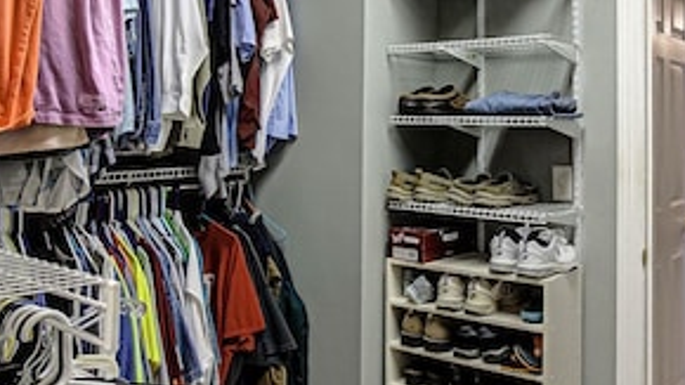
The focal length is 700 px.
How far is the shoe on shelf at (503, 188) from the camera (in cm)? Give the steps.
Opposite edges: (474, 195), (538, 190)
Actual span across the view ≈ 21.1 cm
Span in pixels = √((538 − 474)² + (195 − 190)²) = 64 px
Depth = focal length × actual span ÷ span in pixels = 700 × 21.1 ÷ 64 = 230.8 cm
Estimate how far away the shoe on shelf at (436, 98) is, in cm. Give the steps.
Opposite edges: (397, 101), (466, 98)
Actual span across the view ≈ 23.8 cm
Span in pixels = √((466 − 397)² + (101 − 98)²) = 69 px
Depth = focal length × actual span ÷ span in pixels = 700 × 23.8 ÷ 69 = 241.4 cm
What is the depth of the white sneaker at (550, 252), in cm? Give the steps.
Opposite edges: (519, 253), (576, 253)
Actual span across the view ≈ 18.4 cm
Span in pixels = 576 − 519 = 57 px
Depth = focal length × actual span ÷ span in pixels = 700 × 18.4 ÷ 57 = 226.0 cm
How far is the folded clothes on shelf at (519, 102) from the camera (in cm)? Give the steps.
Opposite edges: (465, 104), (577, 103)
Actual span across the view ≈ 35.5 cm
Span in pixels = √((577 − 465)² + (104 − 103)²) = 112 px
Depth = focal length × actual span ÷ span in pixels = 700 × 35.5 ÷ 112 = 221.9 cm
